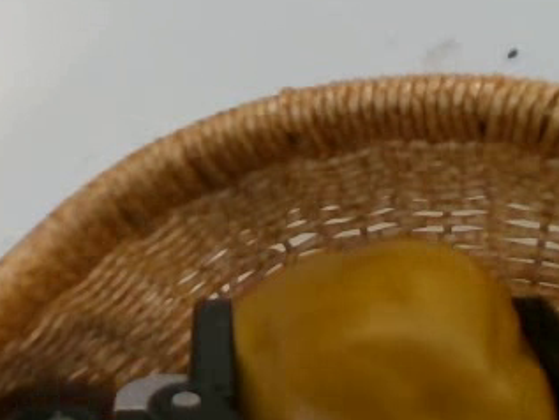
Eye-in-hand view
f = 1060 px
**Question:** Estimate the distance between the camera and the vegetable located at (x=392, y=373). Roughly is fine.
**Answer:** 15 cm.

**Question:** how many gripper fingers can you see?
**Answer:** two fingers

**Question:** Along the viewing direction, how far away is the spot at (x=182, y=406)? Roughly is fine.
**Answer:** 14 cm.

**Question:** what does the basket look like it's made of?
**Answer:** it looks like it's made of woven wicker.

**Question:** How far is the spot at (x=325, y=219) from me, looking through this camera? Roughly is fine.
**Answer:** 27 cm.

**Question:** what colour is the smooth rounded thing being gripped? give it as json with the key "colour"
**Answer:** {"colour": "yellow"}

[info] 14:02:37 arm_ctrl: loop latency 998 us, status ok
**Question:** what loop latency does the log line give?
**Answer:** 998 us

